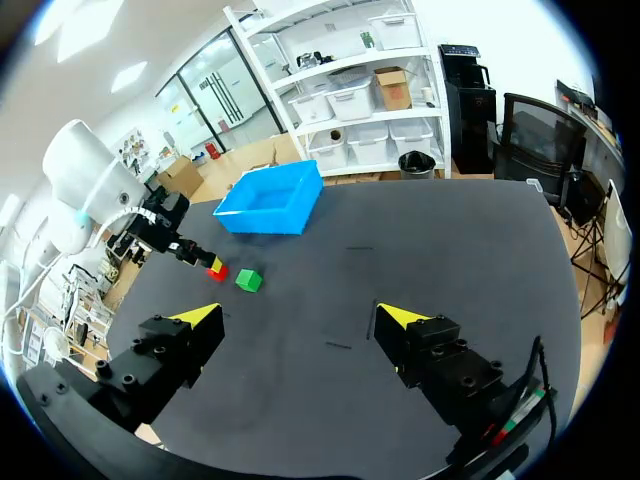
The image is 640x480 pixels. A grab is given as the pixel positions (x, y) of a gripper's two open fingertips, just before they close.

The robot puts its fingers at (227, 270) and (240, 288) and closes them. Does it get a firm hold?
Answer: No

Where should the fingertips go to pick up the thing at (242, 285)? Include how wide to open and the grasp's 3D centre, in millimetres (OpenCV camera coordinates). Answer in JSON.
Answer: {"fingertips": [[240, 300], [258, 266]], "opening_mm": 75, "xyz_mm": [-108, 91, 371]}

